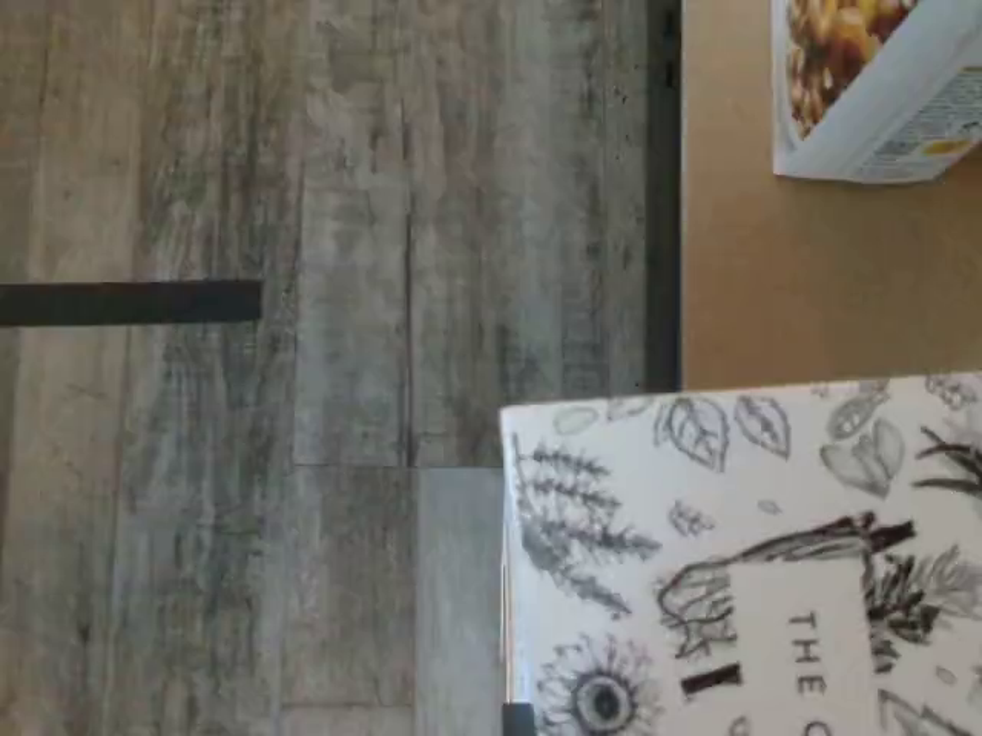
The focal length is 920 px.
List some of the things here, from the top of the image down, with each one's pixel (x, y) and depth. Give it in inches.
1. white food box: [866, 91]; 10.4 in
2. black strip: [663, 174]; 16.1 in
3. black strip: [187, 301]; 15.8 in

